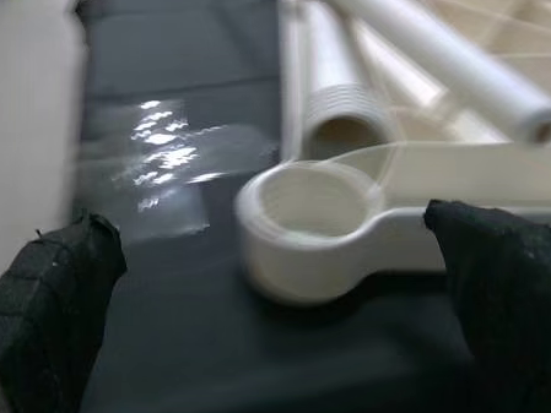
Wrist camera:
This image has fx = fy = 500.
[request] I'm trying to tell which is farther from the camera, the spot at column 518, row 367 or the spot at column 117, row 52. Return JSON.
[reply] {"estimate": "spot at column 117, row 52"}
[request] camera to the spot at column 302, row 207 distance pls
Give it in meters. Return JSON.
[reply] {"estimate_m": 0.224}
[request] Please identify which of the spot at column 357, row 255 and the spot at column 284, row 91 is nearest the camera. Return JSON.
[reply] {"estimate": "spot at column 357, row 255"}
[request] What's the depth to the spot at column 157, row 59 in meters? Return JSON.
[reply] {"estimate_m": 0.415}
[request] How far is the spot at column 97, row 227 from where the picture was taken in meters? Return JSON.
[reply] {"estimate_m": 0.093}
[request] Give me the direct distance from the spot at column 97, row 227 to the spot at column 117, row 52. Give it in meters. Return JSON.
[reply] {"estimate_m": 0.380}
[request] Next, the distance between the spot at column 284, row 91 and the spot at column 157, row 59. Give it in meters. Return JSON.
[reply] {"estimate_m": 0.121}
